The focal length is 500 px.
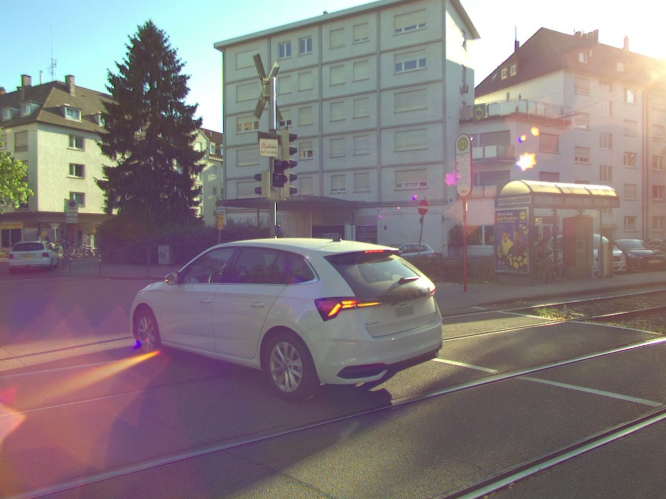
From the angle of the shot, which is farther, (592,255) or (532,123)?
(532,123)

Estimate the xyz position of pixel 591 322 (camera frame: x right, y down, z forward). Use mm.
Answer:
(4162, 1133, 8000)

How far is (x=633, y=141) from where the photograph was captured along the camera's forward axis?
143 ft

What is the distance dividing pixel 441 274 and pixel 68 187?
2058 inches

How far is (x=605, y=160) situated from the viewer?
42.0 metres

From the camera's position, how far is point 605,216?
138ft

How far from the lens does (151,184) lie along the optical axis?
2987cm

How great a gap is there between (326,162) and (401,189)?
23.2 feet

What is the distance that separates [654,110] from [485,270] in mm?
38673

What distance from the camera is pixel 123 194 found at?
3003 cm

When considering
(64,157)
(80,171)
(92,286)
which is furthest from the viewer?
(80,171)

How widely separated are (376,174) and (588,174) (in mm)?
17959

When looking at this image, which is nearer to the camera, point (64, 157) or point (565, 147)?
point (565, 147)

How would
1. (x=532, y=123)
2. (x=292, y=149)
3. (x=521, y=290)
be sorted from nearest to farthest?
(x=292, y=149) → (x=521, y=290) → (x=532, y=123)

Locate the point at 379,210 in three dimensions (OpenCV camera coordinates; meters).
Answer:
(3.65, -2.98, 38.30)

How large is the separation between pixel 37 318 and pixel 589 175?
41.8 metres

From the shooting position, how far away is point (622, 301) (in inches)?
466

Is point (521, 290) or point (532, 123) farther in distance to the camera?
point (532, 123)

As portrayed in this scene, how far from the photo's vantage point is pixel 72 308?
1088cm

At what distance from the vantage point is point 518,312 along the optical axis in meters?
9.20

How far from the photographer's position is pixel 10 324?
28.9ft

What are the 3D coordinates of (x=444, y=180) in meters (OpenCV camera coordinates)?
(8.11, -4.87, 35.71)

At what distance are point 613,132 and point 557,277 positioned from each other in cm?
3449
